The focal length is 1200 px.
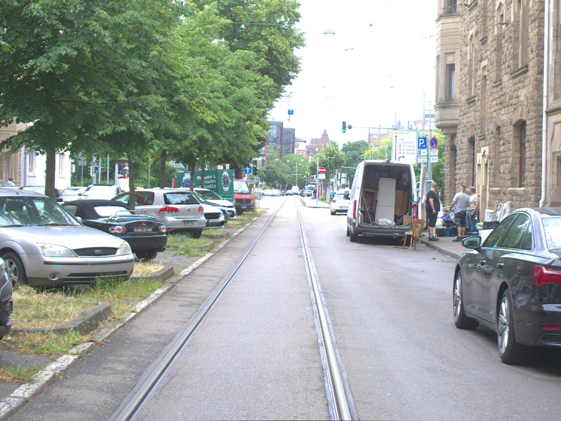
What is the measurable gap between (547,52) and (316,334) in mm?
21426

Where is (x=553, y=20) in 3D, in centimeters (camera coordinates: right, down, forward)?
(733, -506, 3222)

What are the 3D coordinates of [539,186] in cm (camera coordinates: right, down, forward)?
(716, -65, 3310)

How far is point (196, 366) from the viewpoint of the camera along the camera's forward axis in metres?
10.6

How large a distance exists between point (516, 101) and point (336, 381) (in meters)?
28.3

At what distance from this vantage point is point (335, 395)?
9.06m

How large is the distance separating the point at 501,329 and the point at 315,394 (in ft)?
10.8

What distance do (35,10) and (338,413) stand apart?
42.3ft

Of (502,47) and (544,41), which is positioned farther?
(502,47)

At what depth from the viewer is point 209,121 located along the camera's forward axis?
37.5 m

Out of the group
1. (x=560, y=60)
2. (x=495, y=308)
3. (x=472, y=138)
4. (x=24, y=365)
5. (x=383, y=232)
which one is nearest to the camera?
(x=24, y=365)

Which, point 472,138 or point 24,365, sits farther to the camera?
point 472,138

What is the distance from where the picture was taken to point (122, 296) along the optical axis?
52.3 ft

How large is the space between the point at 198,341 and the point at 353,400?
140 inches

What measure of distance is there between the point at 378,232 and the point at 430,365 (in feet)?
83.1

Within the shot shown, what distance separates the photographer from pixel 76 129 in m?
20.1

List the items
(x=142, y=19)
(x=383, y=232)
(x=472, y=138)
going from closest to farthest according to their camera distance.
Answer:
(x=142, y=19) → (x=383, y=232) → (x=472, y=138)

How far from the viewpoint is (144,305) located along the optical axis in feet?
49.2

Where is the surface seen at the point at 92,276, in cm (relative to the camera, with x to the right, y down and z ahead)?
(-253, 88, 1618)

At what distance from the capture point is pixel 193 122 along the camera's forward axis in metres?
37.3

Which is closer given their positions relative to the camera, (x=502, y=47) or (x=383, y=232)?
(x=383, y=232)

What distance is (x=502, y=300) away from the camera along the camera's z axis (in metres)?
11.7

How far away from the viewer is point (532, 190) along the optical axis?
3379 cm
